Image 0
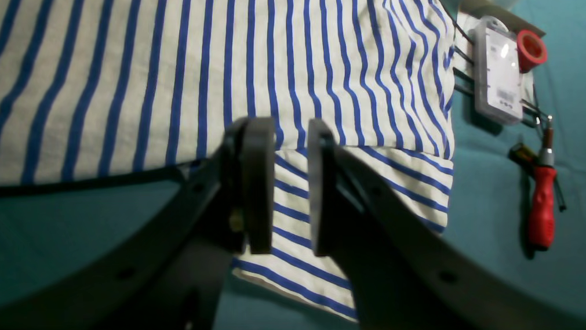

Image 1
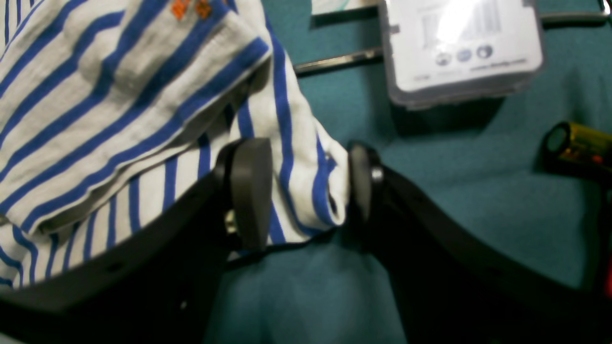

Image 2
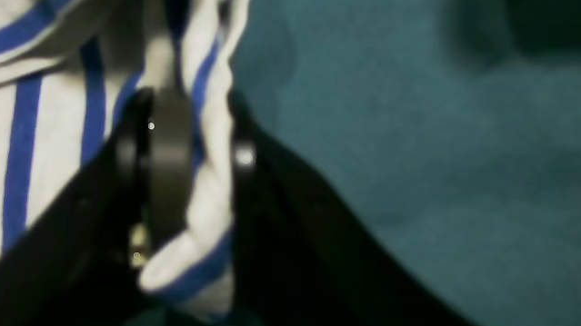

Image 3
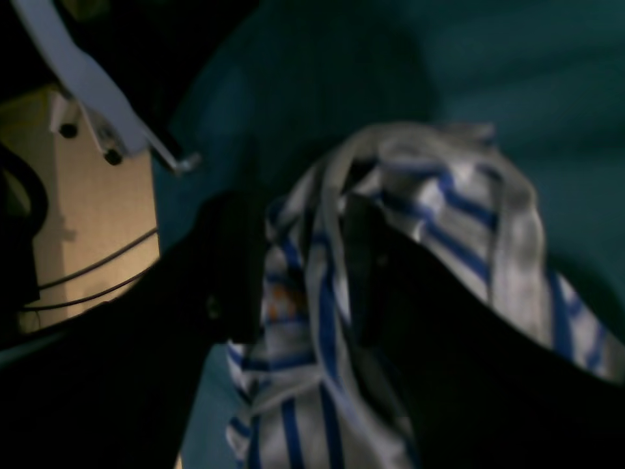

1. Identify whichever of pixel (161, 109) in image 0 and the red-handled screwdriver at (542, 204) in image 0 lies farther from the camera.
the red-handled screwdriver at (542, 204) in image 0
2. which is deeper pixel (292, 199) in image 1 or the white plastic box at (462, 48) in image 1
pixel (292, 199) in image 1
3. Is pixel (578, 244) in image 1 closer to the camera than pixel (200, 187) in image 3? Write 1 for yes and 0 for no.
1
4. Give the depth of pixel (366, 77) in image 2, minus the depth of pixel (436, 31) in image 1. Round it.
2 cm
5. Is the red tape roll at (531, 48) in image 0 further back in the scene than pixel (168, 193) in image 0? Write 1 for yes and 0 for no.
1
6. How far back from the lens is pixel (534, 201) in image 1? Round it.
10 cm
